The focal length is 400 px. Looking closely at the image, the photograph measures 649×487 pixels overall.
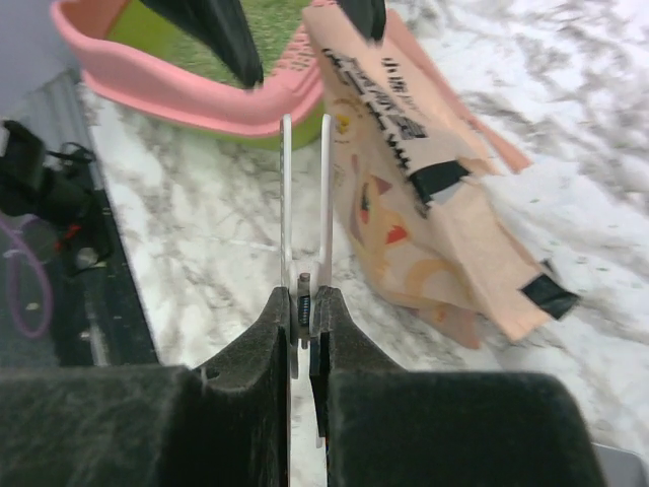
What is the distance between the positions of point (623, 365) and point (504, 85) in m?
0.30

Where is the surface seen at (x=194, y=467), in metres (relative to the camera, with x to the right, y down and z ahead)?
(-0.011, 0.019, 0.033)

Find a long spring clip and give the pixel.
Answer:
(326,193)

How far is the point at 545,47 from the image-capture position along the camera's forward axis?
439 mm

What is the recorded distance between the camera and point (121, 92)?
0.48 m

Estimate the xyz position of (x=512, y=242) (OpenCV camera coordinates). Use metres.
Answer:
(0.102, -0.001, 0.219)

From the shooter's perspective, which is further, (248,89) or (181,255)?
(181,255)

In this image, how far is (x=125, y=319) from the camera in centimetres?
47.2

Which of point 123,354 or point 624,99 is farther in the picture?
point 123,354

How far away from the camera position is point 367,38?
6.37 inches

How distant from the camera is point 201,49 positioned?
1.920ft

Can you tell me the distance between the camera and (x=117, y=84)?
1.532ft

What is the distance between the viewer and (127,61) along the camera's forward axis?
1.356 feet

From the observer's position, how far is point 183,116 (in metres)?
0.44

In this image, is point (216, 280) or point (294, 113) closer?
point (294, 113)

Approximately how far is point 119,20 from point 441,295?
0.57 meters

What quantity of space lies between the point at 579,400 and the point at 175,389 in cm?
38.0

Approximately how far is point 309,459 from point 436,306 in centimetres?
18.3
